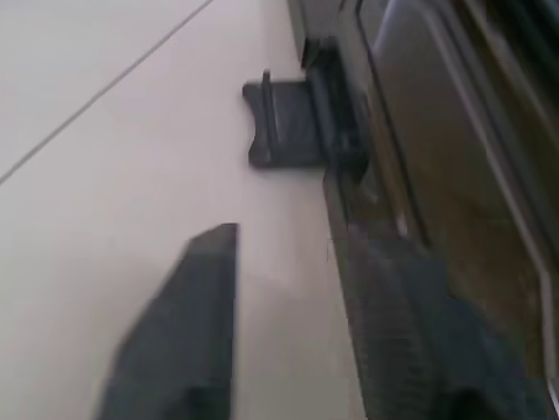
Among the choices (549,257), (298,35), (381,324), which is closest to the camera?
(381,324)

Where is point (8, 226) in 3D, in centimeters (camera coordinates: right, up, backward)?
(-7.1, -0.4, -12.3)

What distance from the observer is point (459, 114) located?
130 millimetres

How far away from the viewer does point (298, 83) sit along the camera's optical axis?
129mm

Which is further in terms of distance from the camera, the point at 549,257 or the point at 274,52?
the point at 274,52

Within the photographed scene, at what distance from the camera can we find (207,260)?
0.07m

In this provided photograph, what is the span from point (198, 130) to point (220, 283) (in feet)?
0.28

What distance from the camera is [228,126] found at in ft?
0.48

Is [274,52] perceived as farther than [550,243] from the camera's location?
Yes

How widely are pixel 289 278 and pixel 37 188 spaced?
73 millimetres

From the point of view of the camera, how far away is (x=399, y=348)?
0.211 feet

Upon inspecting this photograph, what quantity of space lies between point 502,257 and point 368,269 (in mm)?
52

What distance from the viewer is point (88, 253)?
0.12 metres

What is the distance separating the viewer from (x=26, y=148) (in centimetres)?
13.6

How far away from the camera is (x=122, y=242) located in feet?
0.40

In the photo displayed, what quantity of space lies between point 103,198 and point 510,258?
10.2 cm

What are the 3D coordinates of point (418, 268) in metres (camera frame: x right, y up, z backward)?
(0.020, -0.008, -0.070)

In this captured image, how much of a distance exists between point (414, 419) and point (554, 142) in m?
0.10

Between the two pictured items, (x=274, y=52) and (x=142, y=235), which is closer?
(x=142, y=235)

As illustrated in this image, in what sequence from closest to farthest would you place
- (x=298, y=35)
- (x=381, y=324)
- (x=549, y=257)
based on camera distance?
1. (x=381, y=324)
2. (x=549, y=257)
3. (x=298, y=35)

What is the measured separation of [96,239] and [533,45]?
0.437 ft

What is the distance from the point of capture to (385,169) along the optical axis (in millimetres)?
118

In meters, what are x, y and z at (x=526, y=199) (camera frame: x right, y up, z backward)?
(0.059, 0.003, -0.120)
